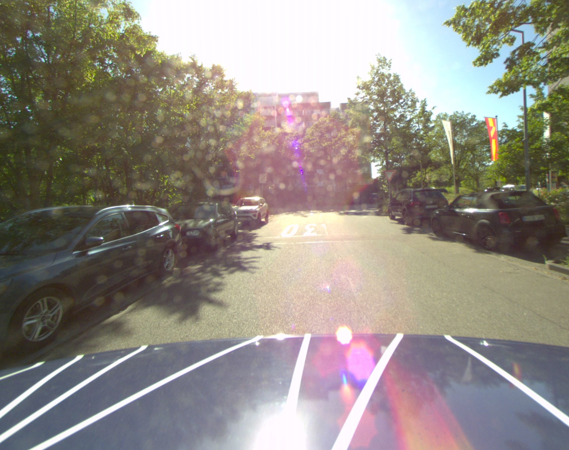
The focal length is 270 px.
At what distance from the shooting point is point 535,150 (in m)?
14.0

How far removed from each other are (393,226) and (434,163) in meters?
30.3

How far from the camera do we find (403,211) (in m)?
12.2

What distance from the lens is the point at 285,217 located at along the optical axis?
19.5 meters

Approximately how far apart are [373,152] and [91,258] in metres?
18.0

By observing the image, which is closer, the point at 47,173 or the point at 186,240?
the point at 186,240

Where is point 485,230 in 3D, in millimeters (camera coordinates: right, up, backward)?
(4914, -138, -6258)

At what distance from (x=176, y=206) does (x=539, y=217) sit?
57.2 ft

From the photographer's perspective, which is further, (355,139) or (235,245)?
(355,139)

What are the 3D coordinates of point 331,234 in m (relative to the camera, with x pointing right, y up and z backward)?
(1.92, -0.37, -10.96)

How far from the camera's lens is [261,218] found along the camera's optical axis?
15.2 metres

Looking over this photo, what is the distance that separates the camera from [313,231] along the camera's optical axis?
12314 millimetres

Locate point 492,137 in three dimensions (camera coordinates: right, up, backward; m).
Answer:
(13.89, 5.74, -16.47)

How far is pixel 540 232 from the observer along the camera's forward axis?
18.9ft

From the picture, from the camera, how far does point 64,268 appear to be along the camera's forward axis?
367 cm

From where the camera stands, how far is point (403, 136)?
51.2ft

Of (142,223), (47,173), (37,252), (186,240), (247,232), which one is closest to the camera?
(37,252)

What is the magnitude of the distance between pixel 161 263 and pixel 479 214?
25.0 ft

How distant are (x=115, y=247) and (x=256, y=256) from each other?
3818 mm

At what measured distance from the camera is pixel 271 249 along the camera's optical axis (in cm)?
888

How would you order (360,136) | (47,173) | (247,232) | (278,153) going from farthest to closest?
(278,153), (360,136), (247,232), (47,173)

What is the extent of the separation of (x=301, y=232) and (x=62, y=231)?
354 inches

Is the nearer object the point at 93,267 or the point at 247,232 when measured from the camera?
the point at 93,267
